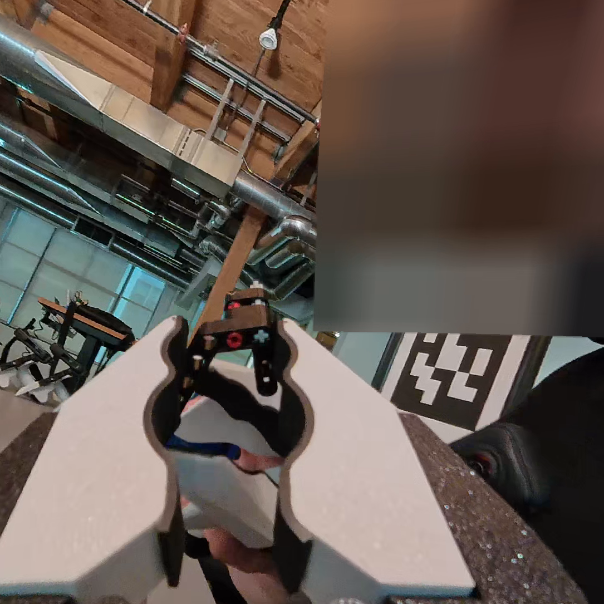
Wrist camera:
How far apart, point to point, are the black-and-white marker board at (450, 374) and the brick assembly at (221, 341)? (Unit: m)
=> 0.598
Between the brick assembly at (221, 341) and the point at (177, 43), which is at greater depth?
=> point at (177, 43)
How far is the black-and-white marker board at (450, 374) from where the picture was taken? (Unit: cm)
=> 67.5
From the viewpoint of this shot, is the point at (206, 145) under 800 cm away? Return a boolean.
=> true
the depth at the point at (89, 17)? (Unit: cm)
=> 392.8
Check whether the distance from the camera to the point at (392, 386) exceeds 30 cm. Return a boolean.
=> true
